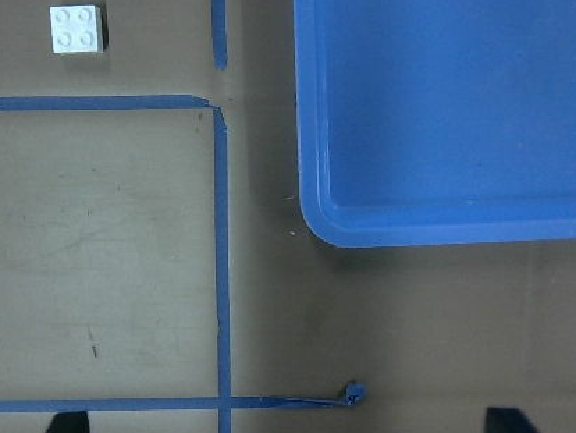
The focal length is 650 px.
The surface at <534, 45> lies at roughly 48 centimetres from the camera.
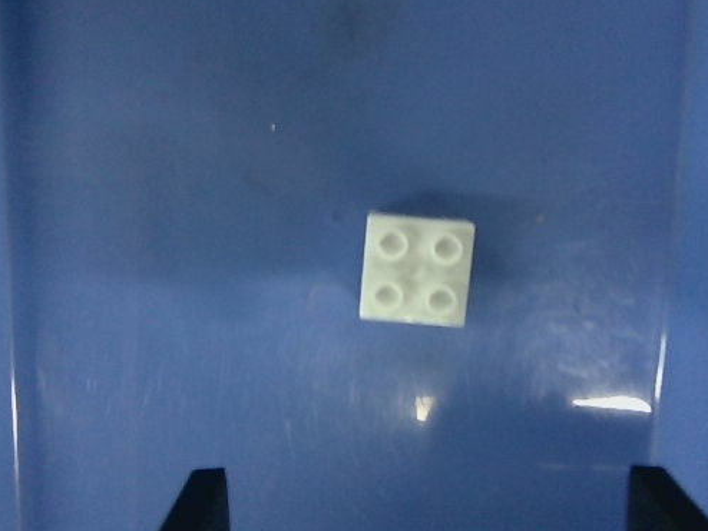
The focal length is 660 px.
The surface at <506, 13> lies at roughly 21 centimetres from the camera.
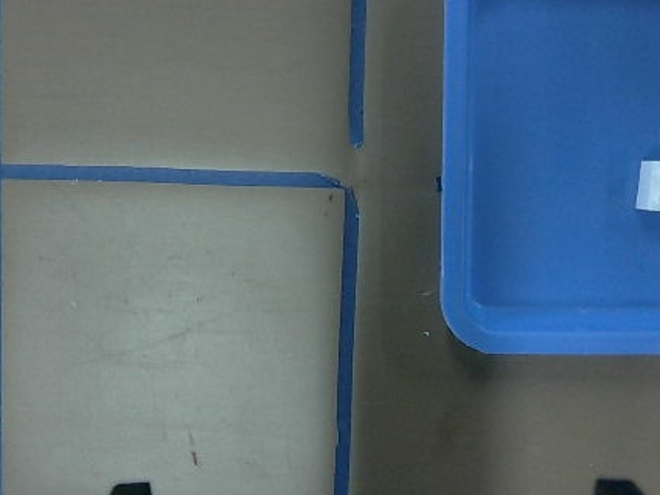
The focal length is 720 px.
The surface at <376, 79> lies at roughly 48 centimetres from the camera.
